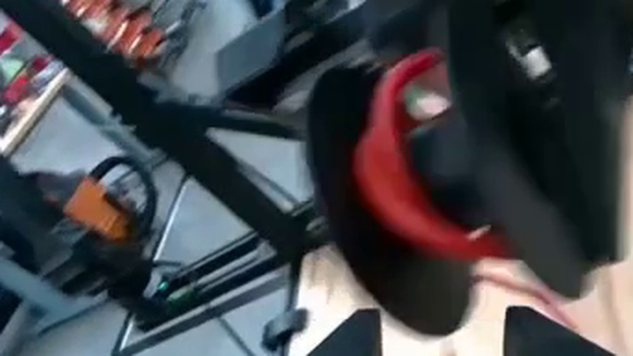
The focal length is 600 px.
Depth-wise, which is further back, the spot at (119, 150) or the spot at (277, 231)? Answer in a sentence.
Of the spot at (119, 150) and the spot at (277, 231), the more distant from the viewpoint is the spot at (119, 150).
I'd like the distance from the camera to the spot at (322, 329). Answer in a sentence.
The camera is separated from the spot at (322, 329) by 58.3 centimetres.
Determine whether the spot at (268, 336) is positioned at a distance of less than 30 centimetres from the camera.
no
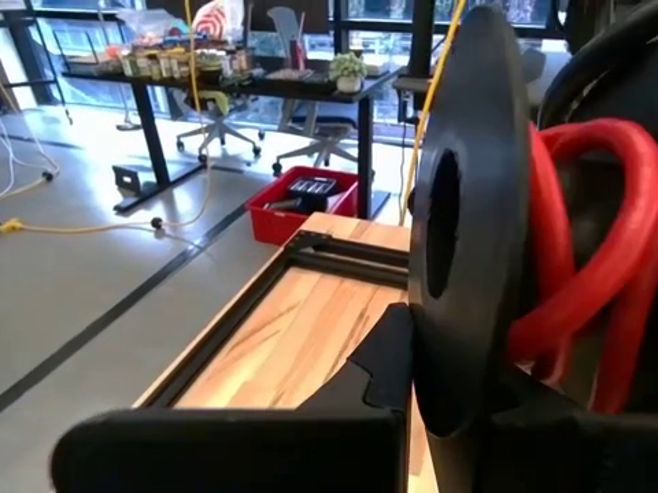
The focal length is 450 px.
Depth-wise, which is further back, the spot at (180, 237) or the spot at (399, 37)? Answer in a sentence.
Of the spot at (180, 237) and the spot at (399, 37), the more distant from the viewpoint is the spot at (399, 37).
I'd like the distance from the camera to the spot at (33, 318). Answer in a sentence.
The camera is separated from the spot at (33, 318) by 193.6 centimetres.
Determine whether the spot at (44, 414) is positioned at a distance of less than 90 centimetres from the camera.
no
